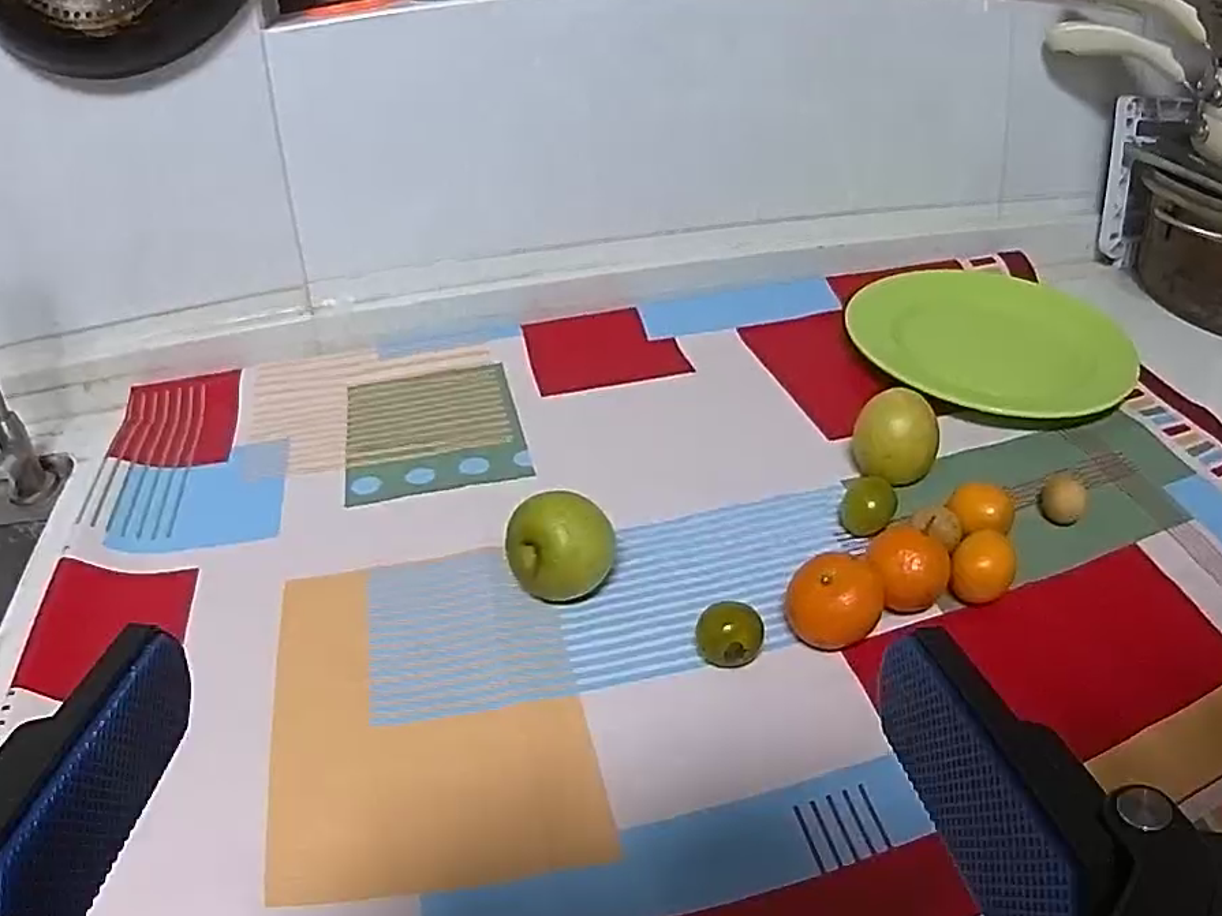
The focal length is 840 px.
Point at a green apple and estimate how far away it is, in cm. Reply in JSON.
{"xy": [561, 546], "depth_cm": 35.5}
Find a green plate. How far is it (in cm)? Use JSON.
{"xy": [987, 343], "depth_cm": 54.4}
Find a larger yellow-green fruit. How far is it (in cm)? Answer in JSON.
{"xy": [896, 429], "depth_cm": 40.7}
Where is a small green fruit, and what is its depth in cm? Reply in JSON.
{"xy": [866, 509], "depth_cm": 38.2}
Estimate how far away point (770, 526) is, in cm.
40.9
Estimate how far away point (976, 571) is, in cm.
33.0
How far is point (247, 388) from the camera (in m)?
0.567
